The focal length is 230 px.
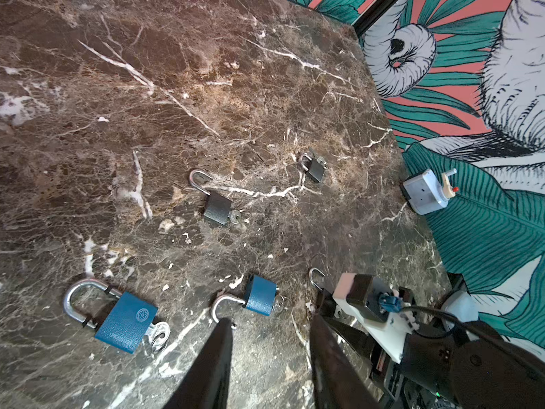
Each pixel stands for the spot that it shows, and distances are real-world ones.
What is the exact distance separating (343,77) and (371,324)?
19.91 inches

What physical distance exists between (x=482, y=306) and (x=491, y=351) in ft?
2.040

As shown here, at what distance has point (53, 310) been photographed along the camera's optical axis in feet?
0.605

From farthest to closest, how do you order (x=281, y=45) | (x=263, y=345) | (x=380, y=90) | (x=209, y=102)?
(x=380, y=90) → (x=281, y=45) → (x=209, y=102) → (x=263, y=345)

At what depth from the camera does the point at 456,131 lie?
58.1 centimetres

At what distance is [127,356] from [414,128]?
0.762 m

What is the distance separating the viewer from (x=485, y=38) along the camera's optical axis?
0.506 m

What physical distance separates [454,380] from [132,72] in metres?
0.408

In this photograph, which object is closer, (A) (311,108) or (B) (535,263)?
(A) (311,108)

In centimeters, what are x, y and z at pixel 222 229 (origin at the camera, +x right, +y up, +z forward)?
(-6.3, -2.8, 28.3)

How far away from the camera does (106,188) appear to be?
0.223m

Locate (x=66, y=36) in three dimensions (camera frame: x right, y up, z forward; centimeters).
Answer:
(-21.7, 16.5, 23.1)

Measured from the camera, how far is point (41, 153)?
0.200 meters

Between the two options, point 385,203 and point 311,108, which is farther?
point 385,203

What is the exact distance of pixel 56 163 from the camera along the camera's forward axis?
0.672 feet

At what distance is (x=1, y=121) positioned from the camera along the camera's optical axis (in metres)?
0.189

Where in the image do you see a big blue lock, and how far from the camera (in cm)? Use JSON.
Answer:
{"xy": [125, 319], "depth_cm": 19.9}

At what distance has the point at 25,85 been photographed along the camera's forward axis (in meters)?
0.203
